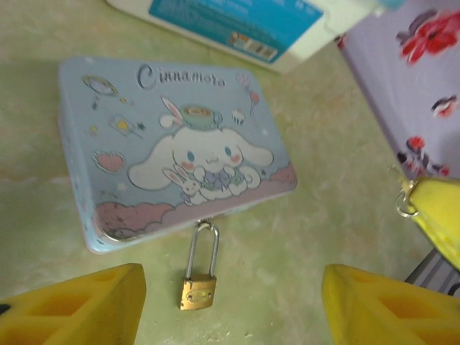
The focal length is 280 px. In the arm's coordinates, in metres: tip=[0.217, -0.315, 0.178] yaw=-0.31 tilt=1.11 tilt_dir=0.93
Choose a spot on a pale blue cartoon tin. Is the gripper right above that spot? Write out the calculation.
Pale blue cartoon tin: pixel (172, 144)
Spot straight below the gripper: (118, 294)
Gap right in the image ≈ 0.001 m
Gap up in the image ≈ 0.096 m
Image right, in the arm's axes = (cos(yaw), sin(yaw)) = (cos(-0.31), sin(-0.31)) = (0.952, -0.305)
Image up, in the arm's axes = (-sin(yaw), cos(yaw)) = (0.305, 0.952)
Move = gap right * image right + gap up * image up = 0.001 * (0.952, -0.305) + 0.096 * (0.305, 0.952) = (0.030, 0.091) m
New position = tip + move = (0.217, -0.315) + (0.030, 0.091) = (0.247, -0.224) m
Length of the move = sqrt(0.030^2 + 0.091^2) = 0.096 m
Lined up (within 0.02 m)? 0.096 >= 0.02, so no
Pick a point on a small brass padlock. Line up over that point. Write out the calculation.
Small brass padlock: pixel (198, 291)
Spot straight below the gripper: (118, 294)
Gap right in the image ≈ 0.058 m
Gap up in the image ≈ 0.006 m
Image right, in the arm's axes = (cos(yaw), sin(yaw)) = (cos(-0.31), sin(-0.31)) = (0.952, -0.305)
Image up, in the arm's axes = (-sin(yaw), cos(yaw)) = (0.305, 0.952)
Move = gap right * image right + gap up * image up = 0.058 * (0.952, -0.305) + 0.006 * (0.305, 0.952) = (0.057, -0.012) m
New position = tip + move = (0.217, -0.315) + (0.057, -0.012) = (0.274, -0.327) m
Length of the move = sqrt(0.057^2 + (-0.012)^2) = 0.058 m
Already lined up (within 0.02 m)? 0.058 >= 0.02, so no
